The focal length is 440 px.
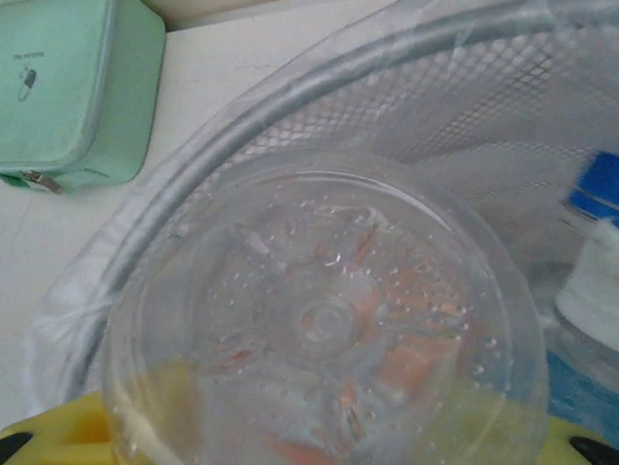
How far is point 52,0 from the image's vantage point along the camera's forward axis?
48.8 cm

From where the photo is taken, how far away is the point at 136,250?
5.02 inches

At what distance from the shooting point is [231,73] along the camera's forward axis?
1.586ft

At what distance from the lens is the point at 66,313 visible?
12.9cm

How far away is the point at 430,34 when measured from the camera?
100 mm

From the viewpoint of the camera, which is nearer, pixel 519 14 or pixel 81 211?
pixel 519 14

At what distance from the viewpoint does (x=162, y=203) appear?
0.411 feet

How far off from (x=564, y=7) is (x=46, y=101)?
1.711ft

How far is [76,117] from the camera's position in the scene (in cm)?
43.8

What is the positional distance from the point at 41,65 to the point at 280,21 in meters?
0.279

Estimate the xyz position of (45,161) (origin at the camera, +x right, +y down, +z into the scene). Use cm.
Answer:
(-28.2, -7.5, 44.9)

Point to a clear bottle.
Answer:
(323,320)

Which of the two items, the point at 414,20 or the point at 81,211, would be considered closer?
the point at 414,20

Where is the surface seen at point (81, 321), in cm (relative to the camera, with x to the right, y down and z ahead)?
(-6.9, 2.7, 12.8)

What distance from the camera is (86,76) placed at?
0.443 meters

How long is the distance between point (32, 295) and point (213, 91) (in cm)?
36.0

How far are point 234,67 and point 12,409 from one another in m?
0.509

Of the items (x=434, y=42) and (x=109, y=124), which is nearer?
(x=434, y=42)
